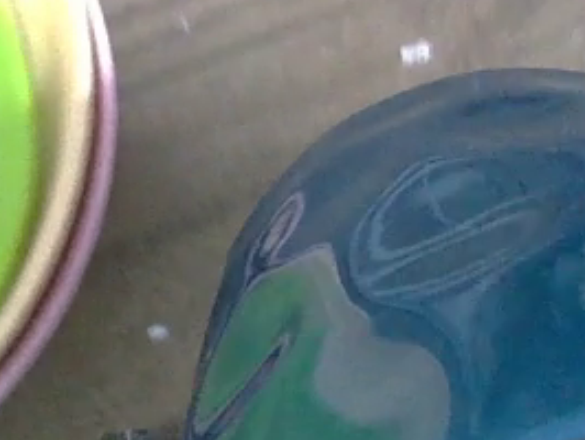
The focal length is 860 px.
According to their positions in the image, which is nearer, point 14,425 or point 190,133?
point 14,425

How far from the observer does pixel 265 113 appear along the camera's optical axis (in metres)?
0.237

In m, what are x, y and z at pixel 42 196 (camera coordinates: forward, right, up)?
(0.188, -0.056, 0.005)

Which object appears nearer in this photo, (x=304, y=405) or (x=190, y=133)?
(x=304, y=405)

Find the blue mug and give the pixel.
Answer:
[526,271]

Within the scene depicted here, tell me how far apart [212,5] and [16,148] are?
0.081 m

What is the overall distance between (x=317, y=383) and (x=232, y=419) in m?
0.010

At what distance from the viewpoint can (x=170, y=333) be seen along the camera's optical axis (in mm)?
221

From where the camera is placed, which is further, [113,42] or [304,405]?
[113,42]

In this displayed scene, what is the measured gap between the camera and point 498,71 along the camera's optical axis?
0.821ft

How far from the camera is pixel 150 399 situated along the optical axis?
0.217 meters

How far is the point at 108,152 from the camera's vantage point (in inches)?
7.73

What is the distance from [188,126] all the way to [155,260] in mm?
38

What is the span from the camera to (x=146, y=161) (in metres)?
0.229

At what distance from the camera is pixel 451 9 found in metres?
0.253

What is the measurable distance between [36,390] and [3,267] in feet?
0.145

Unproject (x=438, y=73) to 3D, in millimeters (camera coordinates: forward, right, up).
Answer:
(248, 41, 41)

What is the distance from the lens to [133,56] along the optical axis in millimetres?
235
